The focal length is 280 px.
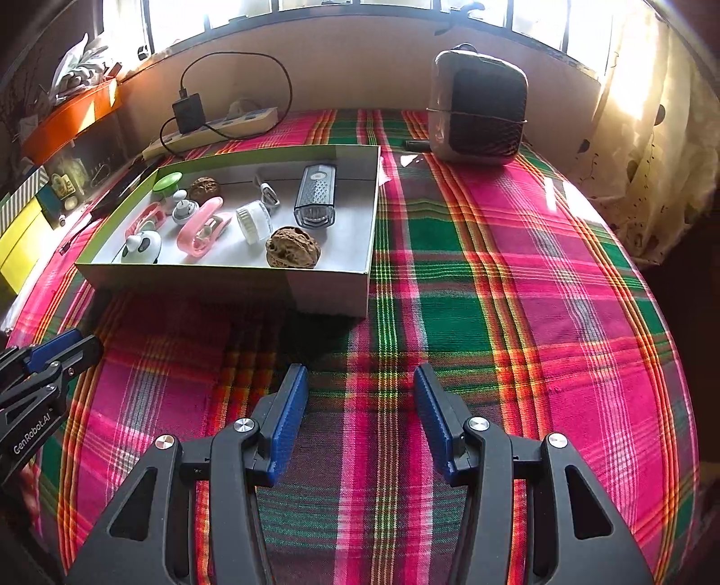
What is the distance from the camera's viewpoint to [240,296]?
0.140 meters

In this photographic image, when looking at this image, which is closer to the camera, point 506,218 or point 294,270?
point 294,270

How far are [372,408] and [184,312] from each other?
0.126 meters

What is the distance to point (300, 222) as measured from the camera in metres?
0.181

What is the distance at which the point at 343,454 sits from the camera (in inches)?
4.16

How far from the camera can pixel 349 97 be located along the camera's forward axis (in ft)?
1.321

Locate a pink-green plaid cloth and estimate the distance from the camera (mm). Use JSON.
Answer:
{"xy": [495, 288], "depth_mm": 158}

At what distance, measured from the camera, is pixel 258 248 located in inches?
7.06

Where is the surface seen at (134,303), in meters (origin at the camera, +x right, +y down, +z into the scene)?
(-0.163, 0.001, 0.154)

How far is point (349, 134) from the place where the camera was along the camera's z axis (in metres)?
0.322

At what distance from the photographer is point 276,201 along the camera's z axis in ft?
0.662

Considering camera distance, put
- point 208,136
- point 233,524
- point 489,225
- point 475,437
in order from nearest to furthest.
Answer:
1. point 233,524
2. point 475,437
3. point 489,225
4. point 208,136

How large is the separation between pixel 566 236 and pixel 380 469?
0.801 ft

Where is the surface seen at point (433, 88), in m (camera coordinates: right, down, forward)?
(0.077, -0.217, 0.211)

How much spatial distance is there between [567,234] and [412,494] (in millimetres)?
247

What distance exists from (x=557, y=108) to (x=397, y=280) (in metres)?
0.588

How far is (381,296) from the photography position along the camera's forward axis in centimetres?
15.5

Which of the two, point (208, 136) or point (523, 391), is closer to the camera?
point (523, 391)
